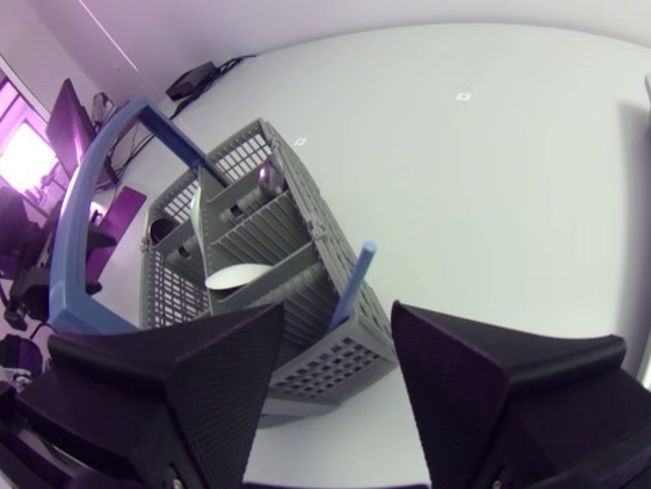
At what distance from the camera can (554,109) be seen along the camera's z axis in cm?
25.6

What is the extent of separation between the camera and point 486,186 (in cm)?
25.6

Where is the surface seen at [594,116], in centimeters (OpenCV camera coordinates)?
(30.2, -14.1, 22.4)

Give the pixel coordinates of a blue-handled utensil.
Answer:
(353, 280)

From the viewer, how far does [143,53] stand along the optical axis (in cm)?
108.5

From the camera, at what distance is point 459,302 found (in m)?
0.22

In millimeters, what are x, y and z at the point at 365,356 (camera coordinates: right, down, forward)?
(23, 68, 177)

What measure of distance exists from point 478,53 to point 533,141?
0.712ft

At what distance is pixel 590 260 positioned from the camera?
6.95 inches

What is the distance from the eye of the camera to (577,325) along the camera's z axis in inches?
6.39

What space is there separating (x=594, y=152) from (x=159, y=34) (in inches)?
55.49

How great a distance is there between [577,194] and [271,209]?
0.854ft

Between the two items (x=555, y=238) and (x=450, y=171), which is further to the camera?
(x=450, y=171)

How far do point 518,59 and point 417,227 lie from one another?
0.32 meters

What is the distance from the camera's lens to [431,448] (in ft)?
0.26

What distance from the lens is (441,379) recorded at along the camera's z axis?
7.4 centimetres

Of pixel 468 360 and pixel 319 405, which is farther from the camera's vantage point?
pixel 319 405

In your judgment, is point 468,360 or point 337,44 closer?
point 468,360
